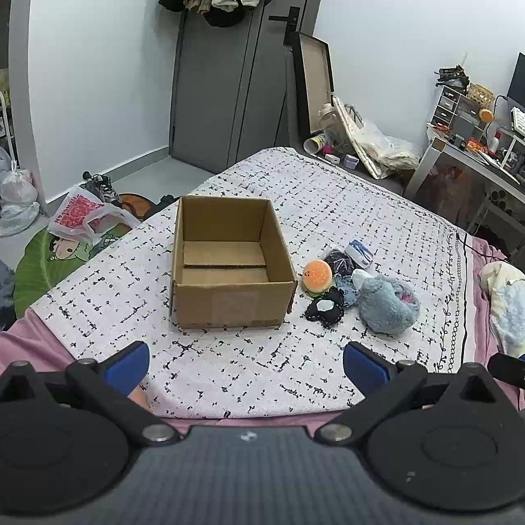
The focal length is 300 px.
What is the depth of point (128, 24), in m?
1.008
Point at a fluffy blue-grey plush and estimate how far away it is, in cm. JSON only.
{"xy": [387, 304], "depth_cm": 40.6}
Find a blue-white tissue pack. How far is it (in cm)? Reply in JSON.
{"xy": [361, 251], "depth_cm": 52.0}
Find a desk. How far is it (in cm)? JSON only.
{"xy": [473, 160], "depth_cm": 67.4}
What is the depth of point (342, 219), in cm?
68.0
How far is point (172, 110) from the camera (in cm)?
164.4
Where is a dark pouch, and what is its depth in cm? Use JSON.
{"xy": [340, 260], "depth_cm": 52.3}
